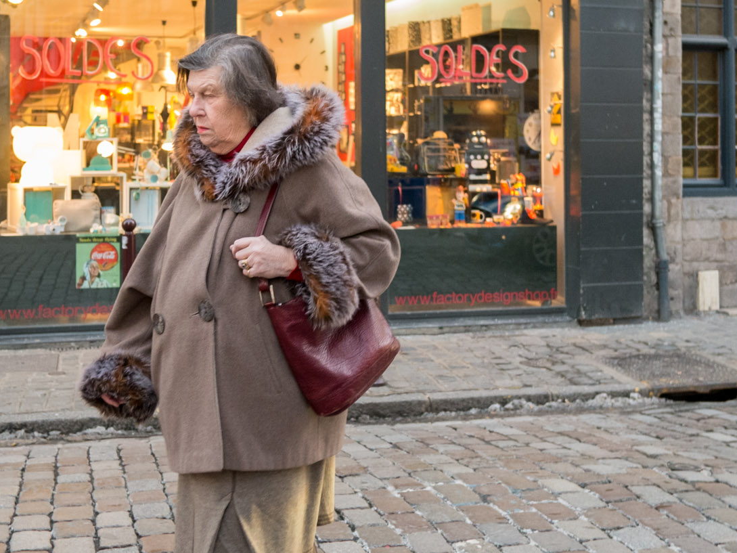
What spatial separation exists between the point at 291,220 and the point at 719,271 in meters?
9.20

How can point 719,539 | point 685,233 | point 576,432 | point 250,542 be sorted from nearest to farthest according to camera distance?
point 250,542 → point 719,539 → point 576,432 → point 685,233

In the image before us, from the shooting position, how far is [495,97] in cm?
1058

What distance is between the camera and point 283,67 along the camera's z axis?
32.5 feet

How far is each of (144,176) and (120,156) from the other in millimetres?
265

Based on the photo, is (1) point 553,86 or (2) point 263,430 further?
(1) point 553,86

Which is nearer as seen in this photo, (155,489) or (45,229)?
(155,489)

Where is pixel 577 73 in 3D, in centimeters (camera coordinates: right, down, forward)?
(183, -178, 1045)

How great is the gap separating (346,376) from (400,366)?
5621mm

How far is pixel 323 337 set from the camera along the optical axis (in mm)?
2918

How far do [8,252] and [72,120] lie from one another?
1.19m

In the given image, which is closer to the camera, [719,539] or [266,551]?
[266,551]

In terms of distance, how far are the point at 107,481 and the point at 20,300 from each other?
167 inches

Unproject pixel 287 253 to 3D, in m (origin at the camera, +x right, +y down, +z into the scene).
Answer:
(-0.20, -0.06, 2.90)

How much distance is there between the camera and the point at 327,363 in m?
2.90

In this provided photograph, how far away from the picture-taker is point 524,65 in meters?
10.6

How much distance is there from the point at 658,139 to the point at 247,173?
8551 millimetres

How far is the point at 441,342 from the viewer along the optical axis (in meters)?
9.68

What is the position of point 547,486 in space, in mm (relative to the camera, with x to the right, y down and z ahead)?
(806, 949, 5391)

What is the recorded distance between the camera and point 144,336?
3.18 m

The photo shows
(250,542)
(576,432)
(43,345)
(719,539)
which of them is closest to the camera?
(250,542)

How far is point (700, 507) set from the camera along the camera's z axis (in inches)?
198

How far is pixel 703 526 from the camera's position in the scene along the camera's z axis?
15.6ft
